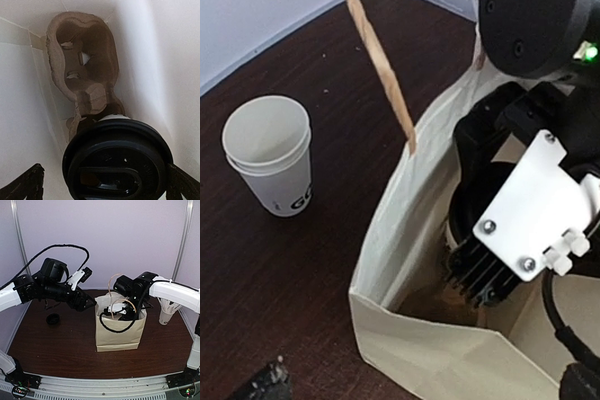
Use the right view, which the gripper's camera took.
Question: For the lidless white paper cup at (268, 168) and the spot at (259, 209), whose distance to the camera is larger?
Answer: The spot at (259, 209).

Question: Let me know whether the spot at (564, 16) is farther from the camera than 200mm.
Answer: No.

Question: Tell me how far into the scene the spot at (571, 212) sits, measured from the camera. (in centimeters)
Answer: About 17.0cm.

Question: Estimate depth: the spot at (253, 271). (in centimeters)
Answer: About 40.4cm.

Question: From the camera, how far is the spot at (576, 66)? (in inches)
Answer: About 4.1in.

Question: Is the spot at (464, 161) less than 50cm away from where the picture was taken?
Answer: Yes.

